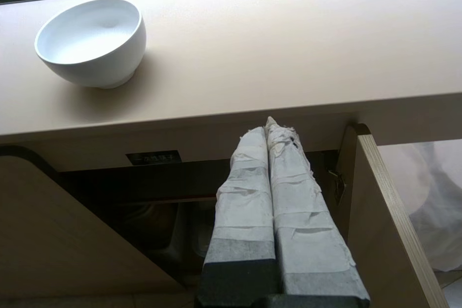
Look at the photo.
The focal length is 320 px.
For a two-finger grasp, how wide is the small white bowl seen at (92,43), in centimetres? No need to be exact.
roughly 12 centimetres
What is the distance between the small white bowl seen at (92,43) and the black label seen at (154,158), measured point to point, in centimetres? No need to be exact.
16 centimetres or so.
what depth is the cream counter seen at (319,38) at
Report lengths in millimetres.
The camera is 383 millimetres from the cream counter seen at (319,38).
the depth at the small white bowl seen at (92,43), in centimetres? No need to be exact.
It's 39 centimetres away.
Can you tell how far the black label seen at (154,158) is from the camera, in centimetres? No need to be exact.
Looks like 42 centimetres.
